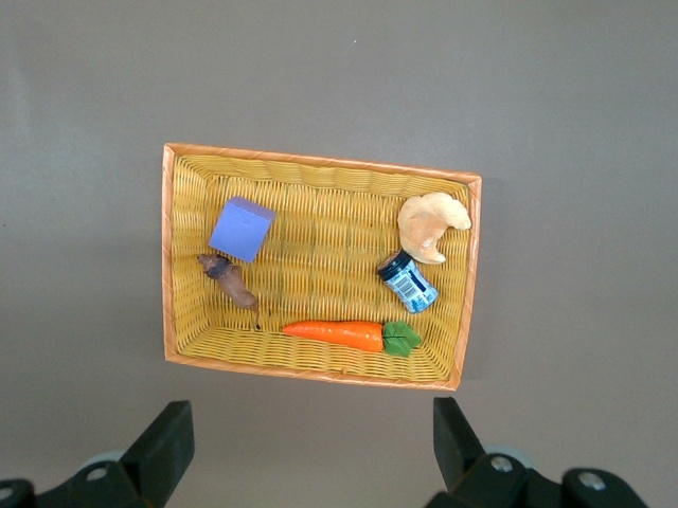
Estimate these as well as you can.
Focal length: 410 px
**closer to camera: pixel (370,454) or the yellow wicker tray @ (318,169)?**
yellow wicker tray @ (318,169)

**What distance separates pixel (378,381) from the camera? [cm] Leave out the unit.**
54.0

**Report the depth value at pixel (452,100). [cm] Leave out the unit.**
54.7

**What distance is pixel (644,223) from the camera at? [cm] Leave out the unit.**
56.7

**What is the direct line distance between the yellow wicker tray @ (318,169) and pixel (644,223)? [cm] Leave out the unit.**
46.0

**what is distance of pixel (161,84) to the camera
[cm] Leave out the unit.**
54.8

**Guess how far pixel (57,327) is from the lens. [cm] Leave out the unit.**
59.5

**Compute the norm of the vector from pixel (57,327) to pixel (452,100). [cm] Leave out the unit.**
64.8

